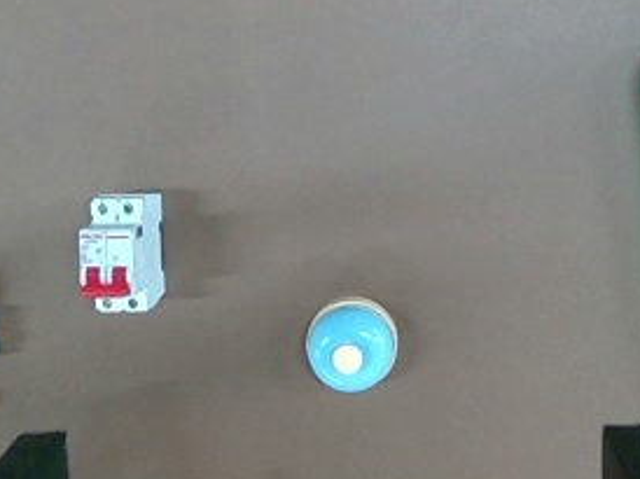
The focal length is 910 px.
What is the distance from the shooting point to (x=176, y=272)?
2.201 ft

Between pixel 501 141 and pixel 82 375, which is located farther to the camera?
pixel 82 375

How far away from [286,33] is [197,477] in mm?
330

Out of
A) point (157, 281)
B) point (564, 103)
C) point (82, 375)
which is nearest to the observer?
point (564, 103)

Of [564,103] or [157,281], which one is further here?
[157,281]

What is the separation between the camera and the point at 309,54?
2.061 ft

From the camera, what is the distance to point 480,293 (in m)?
0.645

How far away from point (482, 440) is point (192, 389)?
0.212m

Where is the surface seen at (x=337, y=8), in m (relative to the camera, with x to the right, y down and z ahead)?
(0.012, -0.162, 0.619)

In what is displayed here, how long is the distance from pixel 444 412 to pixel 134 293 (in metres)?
0.235

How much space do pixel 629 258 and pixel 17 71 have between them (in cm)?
45.6

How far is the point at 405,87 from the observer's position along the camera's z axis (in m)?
0.624

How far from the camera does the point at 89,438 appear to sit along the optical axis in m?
0.704

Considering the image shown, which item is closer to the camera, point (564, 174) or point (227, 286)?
point (564, 174)

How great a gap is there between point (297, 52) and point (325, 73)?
0.081ft

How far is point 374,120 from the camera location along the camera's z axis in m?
0.631

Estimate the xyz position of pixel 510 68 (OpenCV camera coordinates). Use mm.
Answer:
(132, -118, 612)

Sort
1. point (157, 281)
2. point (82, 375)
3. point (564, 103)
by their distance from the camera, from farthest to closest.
1. point (82, 375)
2. point (157, 281)
3. point (564, 103)

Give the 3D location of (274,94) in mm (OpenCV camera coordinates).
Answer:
(-32, -103, 637)

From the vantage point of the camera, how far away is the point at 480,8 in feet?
1.990

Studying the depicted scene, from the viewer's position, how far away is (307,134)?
2.097ft

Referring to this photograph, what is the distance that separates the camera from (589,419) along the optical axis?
65.2 cm

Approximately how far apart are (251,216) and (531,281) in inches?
8.03
